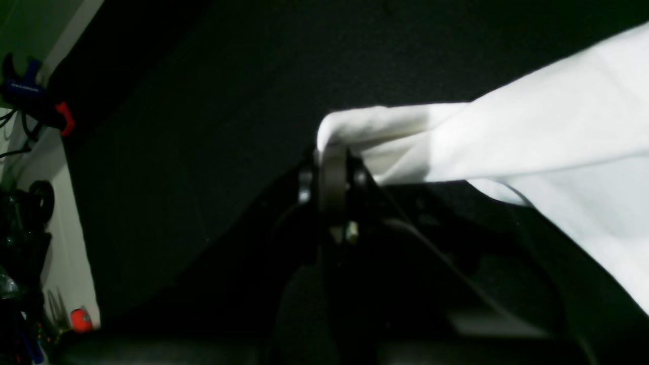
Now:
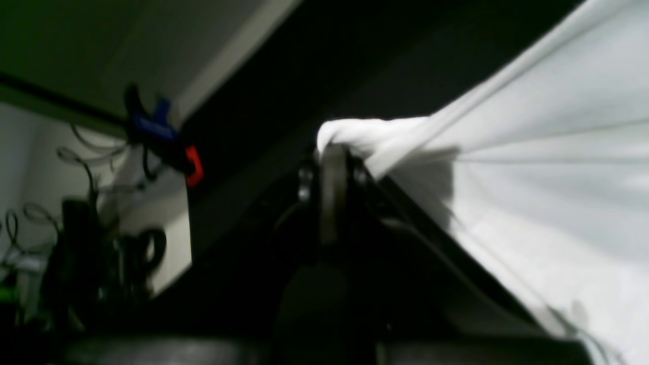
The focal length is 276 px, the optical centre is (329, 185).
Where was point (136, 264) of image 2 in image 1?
[32, 215]
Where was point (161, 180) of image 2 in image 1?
[42, 139]
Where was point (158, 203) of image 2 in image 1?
[43, 159]
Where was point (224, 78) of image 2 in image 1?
[81, 30]
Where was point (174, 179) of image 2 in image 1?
[51, 135]
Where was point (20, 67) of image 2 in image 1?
out of view
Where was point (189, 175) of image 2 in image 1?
[63, 129]
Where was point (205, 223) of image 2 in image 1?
[85, 169]
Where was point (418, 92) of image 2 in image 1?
[215, 35]
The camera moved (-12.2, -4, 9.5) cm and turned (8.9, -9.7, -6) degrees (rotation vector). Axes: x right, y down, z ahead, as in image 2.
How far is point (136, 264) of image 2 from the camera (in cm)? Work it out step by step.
Same point in image 1: (32, 215)
Lens distortion: too large to triangulate
Depth ≈ 40.0 cm
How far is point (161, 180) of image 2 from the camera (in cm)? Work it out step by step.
Same point in image 1: (42, 139)
Lens distortion: too large to triangulate
Depth ≈ 45.8 cm
